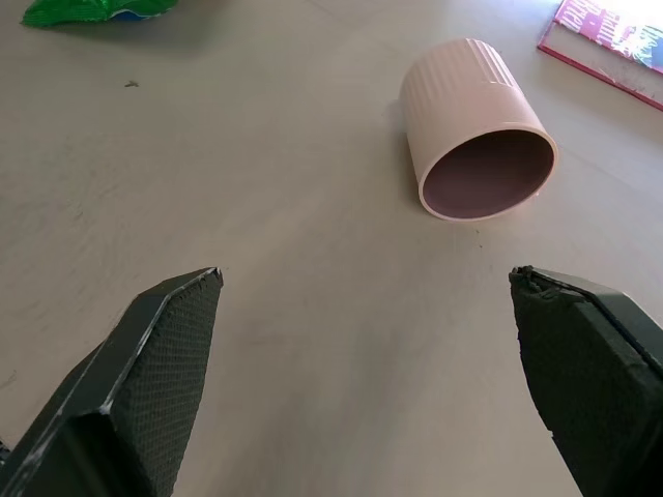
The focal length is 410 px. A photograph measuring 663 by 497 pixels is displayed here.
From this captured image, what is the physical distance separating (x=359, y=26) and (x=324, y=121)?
149 mm

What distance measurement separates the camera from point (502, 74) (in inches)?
9.60

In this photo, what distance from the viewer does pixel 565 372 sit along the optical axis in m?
0.076

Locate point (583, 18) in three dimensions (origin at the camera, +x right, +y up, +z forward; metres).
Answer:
(0.274, 0.244, 0.429)

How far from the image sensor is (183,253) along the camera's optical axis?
209 mm

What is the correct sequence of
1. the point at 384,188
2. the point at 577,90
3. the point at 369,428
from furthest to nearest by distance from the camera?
the point at 577,90 → the point at 384,188 → the point at 369,428

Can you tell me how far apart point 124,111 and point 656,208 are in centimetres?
38.8

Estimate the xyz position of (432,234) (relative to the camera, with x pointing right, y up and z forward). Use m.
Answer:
(0.066, 0.008, 0.251)

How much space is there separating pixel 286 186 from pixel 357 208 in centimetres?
4.5

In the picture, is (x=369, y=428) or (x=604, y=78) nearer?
(x=369, y=428)

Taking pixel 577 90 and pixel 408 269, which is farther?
pixel 577 90

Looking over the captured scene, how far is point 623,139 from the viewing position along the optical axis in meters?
0.357

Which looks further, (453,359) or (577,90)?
(577,90)

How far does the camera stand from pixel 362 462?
0.170 metres

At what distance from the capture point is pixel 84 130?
239 millimetres

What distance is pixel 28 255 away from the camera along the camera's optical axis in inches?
7.56

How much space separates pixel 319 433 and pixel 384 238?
11.5 centimetres

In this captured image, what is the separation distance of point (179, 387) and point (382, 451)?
12.8 centimetres

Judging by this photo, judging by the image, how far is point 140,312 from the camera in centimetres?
7.2

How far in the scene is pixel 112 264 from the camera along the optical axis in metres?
0.198

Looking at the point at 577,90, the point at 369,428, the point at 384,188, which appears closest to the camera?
the point at 369,428

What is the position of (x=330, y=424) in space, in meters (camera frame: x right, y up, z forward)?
(0.003, -0.077, 0.177)

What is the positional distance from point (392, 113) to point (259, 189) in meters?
0.132
